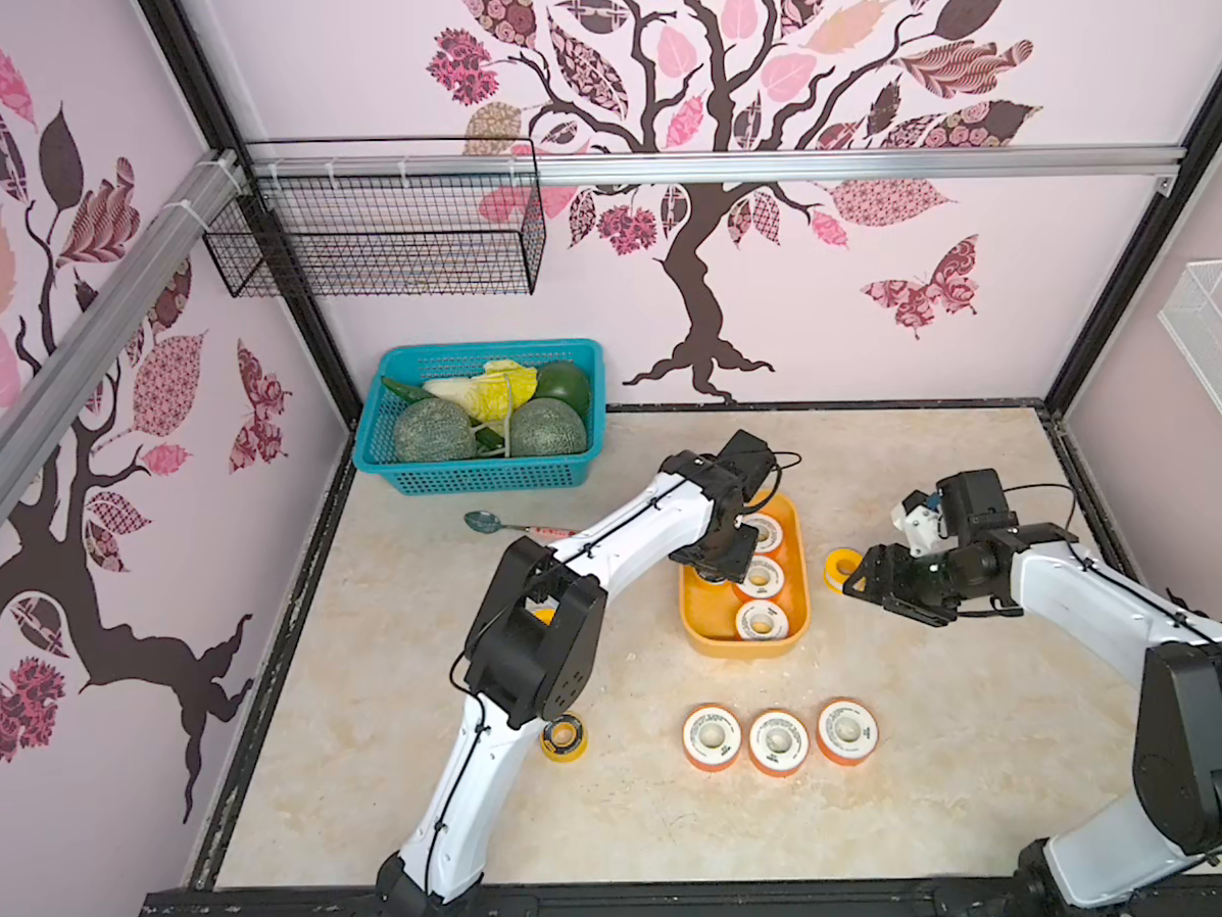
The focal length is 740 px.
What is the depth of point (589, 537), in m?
0.627
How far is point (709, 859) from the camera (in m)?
0.805
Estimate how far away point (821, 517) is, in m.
1.108
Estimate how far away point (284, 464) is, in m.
1.073
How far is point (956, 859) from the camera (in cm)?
80.2
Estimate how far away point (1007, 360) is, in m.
1.219
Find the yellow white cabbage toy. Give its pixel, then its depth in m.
(492, 395), 1.128 m
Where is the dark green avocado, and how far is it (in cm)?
(554, 379), 114.9 cm
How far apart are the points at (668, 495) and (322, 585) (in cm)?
60.2
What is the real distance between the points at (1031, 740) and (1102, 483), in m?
0.492
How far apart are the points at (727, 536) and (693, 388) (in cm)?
47.5
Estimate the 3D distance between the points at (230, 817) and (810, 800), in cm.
66.9
